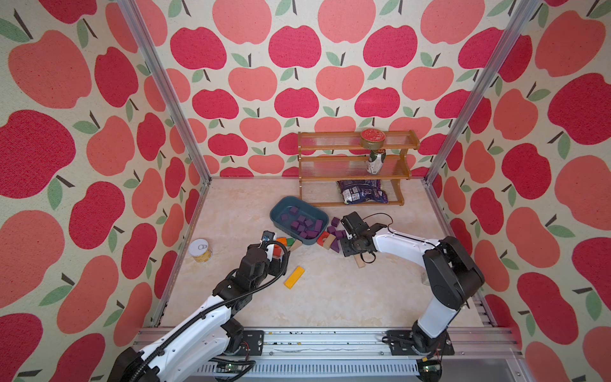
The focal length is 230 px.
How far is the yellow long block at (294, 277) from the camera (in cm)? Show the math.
Edges: (285, 286), (303, 268)
Actual span ~ 9.5 cm
Span in the image = sqrt((303 - 285)**2 + (286 - 268)**2) = 25 px
Distance from the camera = focal length * actual span / span in the image = 230 * 9.5 / 25 = 87.4 cm
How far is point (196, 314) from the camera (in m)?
0.523
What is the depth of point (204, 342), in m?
0.587
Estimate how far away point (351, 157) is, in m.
1.174
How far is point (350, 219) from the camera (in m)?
0.760
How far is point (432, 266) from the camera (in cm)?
48.3
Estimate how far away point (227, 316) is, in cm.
55.4
